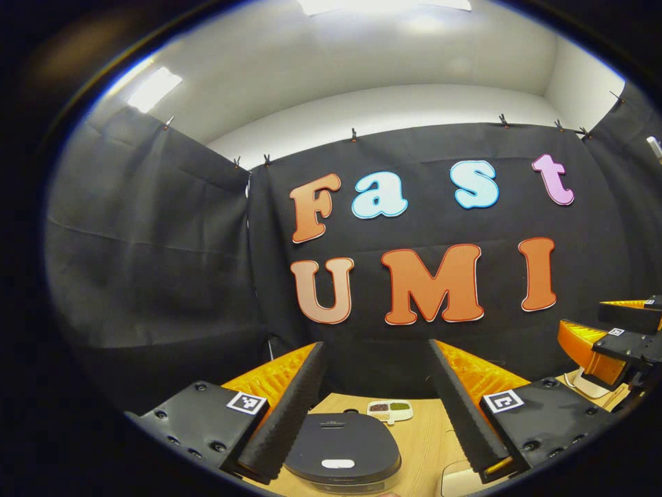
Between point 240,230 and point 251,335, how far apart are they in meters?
0.62

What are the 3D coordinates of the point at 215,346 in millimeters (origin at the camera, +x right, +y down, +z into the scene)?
(-496, 440, 738)

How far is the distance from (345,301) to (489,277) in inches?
21.77

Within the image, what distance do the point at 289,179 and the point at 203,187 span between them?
0.48 metres

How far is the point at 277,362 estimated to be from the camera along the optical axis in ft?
0.40

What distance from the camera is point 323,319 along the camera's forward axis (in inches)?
35.73

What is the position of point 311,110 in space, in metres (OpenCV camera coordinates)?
(-0.222, -1.285, 1.489)

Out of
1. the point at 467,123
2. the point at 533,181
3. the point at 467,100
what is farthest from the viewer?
the point at 467,100

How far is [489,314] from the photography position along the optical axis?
0.56 metres

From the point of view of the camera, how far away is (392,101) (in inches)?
48.11

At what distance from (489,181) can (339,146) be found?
30.10 inches

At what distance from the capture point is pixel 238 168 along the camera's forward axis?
1.24 meters

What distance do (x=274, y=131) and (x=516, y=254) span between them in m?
1.88

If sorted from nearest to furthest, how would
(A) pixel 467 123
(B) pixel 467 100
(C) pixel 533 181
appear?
1. (C) pixel 533 181
2. (A) pixel 467 123
3. (B) pixel 467 100

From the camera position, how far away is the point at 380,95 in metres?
1.27

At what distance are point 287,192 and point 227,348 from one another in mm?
929

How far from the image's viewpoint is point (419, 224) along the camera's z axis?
74.4 centimetres

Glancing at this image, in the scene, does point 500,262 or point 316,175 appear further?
point 316,175

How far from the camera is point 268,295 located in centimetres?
110.6

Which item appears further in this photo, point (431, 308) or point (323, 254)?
point (323, 254)

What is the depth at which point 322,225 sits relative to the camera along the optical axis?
3.222ft

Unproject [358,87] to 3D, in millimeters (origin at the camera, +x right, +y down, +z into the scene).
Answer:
(151, -1560, 1398)

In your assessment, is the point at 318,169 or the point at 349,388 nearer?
the point at 349,388
